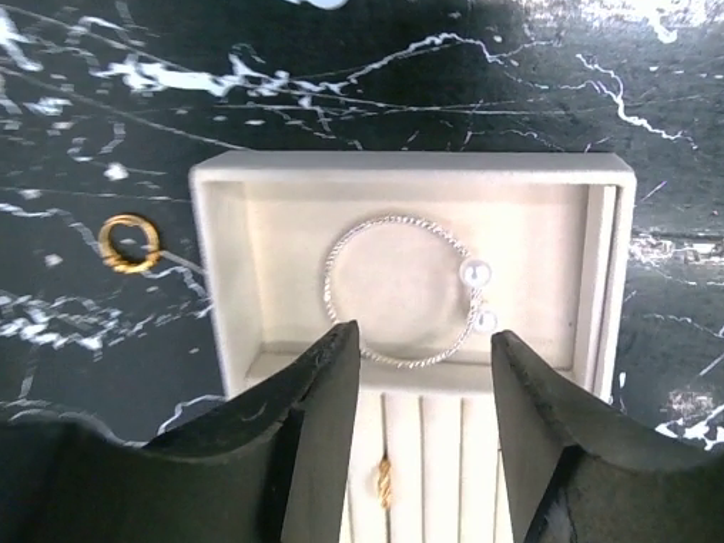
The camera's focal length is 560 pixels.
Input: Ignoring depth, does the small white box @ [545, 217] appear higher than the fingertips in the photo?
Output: Yes.
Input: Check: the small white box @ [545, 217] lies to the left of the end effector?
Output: no
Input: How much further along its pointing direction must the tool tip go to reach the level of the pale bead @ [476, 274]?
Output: 44 mm from the fingertips.
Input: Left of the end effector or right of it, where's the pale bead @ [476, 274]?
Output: From what I can see, right.
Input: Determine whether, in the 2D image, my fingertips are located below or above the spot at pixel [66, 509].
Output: The fingertips appear above the spot at pixel [66, 509] in the 2D image.
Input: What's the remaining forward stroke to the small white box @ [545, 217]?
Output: Around 54 mm forward.
